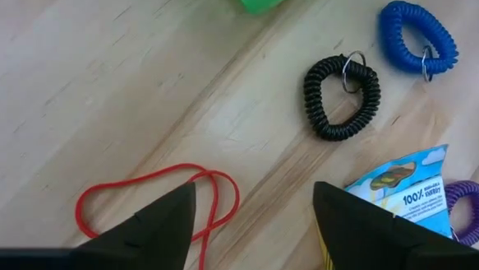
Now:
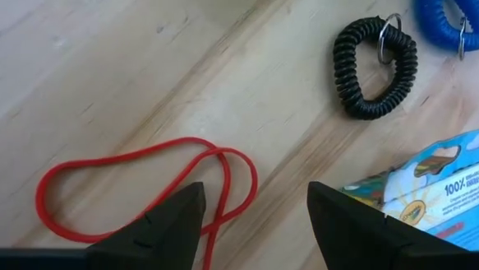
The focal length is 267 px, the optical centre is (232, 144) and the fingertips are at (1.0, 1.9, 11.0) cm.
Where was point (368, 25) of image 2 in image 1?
[331, 64]
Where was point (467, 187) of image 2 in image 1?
[426, 197]
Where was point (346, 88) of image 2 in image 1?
[314, 116]
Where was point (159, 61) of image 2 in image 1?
[160, 107]
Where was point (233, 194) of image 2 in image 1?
[221, 206]
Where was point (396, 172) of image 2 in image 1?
[351, 187]
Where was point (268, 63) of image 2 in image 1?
[247, 101]
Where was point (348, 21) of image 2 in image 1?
[315, 61]
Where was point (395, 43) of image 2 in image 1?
[358, 75]
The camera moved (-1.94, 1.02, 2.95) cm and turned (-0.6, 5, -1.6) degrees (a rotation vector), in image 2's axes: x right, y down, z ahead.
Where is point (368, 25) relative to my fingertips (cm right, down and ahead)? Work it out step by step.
In image 1: (331, 64)
Lens distortion: small
Without the rotation = (331, 64) rotated by (0.6, -5, 1.6) degrees = (308, 66)
Parallax in x = 308 - 368 = -60 px
Pixels from centre = 308 - 232 = 76 px
Depth = (focal length * move right - pixels from centre * move ahead) / parallax = (267 * (-1.94) - 76 * 2.95) / (-60) = (-517.98 - 224.2) / (-60) = -742.18 / (-60) = 12.4 cm
Right of the camera = (x - centre x) * depth / focal length = (368 - 232) * 12.4 / 267 = 6.3 cm
Down from the camera = (y - centre y) * depth / focal length = (25 - 144) * 12.4 / 267 = -5.5 cm
From the fingertips = (right, down, depth) - fingertips = (6.3, -5.5, 12.4) - (1.0, 1.9, 11.0) = (5.3, -7.4, 1.4) cm
Is that point where the fingertips would close? no
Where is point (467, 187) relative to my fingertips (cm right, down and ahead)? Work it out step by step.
In image 1: (426, 197)
Lens distortion: small
Without the rotation = (426, 197) rotated by (0.6, -5, 1.6) degrees = (391, 196)
Parallax in x = 391 - 467 = -76 px
Pixels from centre = 391 - 232 = 159 px
Depth = (focal length * move right - pixels from centre * move ahead) / parallax = (267 * (-1.94) - 159 * 2.95) / (-76) = (-517.98 - 469.05) / (-76) = -987.03 / (-76) = 13.0 cm
Right of the camera ≈ 11.6 cm
Down from the camera ≈ 2.1 cm
From the fingertips = (right, down, depth) - fingertips = (11.6, 2.1, 13.0) - (1.0, 1.9, 11.0) = (10.6, 0.2, 2.0) cm
Is that point where the fingertips would close? no
